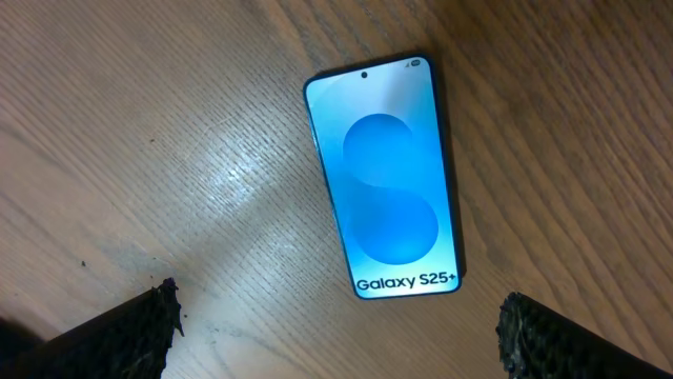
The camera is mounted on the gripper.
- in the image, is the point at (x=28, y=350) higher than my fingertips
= no
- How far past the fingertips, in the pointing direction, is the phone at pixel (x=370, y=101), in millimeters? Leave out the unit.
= 130
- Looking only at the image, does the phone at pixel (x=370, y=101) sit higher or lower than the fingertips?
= higher
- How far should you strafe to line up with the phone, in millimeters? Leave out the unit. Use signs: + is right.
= 19
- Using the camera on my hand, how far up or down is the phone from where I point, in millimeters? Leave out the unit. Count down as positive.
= -31
